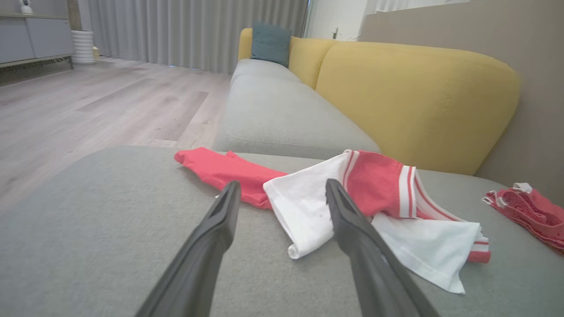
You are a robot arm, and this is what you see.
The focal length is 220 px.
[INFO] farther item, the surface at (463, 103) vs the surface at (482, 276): The surface at (463, 103).
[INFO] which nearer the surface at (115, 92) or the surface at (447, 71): The surface at (447, 71).
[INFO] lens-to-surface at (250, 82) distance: 119.8 centimetres.
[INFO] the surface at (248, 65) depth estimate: 187.9 centimetres.
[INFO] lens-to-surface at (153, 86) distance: 208.1 centimetres.
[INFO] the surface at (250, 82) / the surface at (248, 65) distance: 80.9 centimetres.
